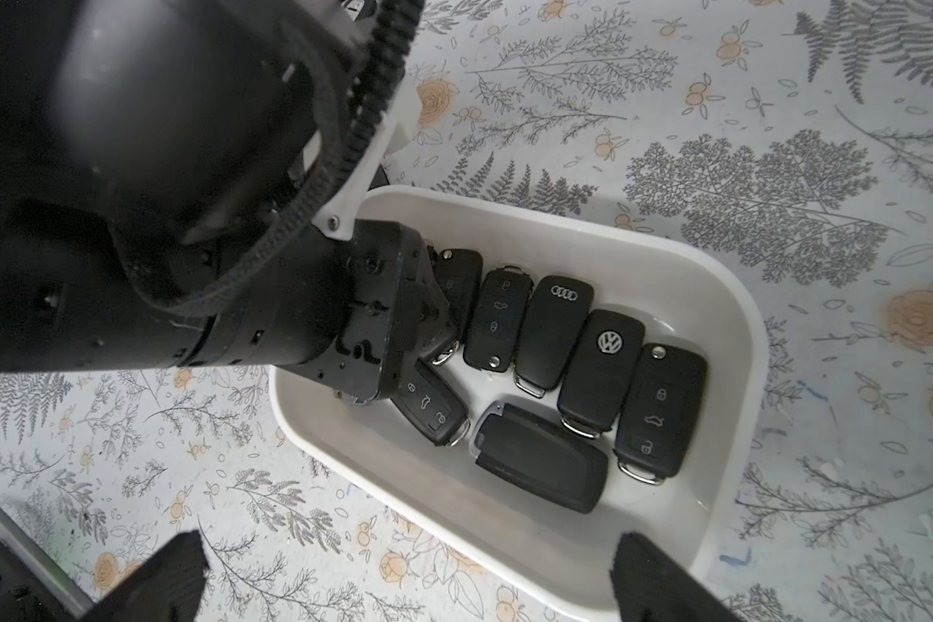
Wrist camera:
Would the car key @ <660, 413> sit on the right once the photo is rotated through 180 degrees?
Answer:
no
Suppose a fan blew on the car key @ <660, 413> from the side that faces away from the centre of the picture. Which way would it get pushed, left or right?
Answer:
left
